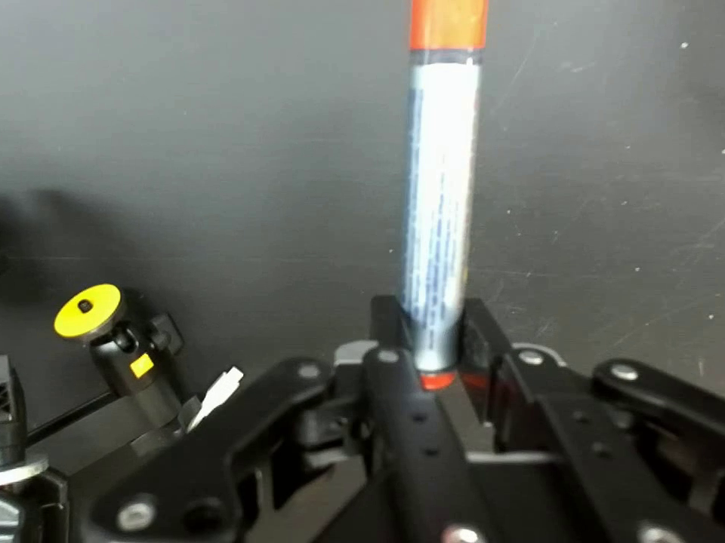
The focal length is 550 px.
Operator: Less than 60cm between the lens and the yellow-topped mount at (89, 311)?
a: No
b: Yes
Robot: b
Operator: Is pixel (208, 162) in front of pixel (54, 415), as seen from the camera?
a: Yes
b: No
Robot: a
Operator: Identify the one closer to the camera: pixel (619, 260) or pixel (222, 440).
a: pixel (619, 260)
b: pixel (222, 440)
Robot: b
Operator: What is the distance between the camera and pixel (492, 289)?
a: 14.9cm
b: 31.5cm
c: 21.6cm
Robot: b
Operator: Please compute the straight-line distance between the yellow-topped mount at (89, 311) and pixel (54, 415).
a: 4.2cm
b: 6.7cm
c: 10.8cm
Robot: c
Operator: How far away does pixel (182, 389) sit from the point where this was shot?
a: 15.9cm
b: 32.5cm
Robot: b
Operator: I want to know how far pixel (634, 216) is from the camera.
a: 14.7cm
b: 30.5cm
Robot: b
